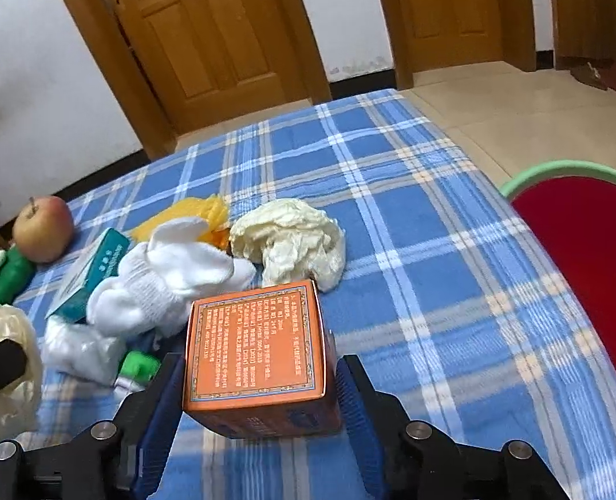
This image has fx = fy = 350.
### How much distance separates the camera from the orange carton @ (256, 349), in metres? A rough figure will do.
0.11m

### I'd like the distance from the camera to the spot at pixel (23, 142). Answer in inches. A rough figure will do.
55in

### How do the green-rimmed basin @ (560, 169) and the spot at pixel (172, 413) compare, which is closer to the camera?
the spot at pixel (172, 413)

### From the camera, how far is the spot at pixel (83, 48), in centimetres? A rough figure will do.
120cm

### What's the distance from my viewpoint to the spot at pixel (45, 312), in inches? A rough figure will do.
10in

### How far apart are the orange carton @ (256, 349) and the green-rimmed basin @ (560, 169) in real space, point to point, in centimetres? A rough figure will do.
29cm

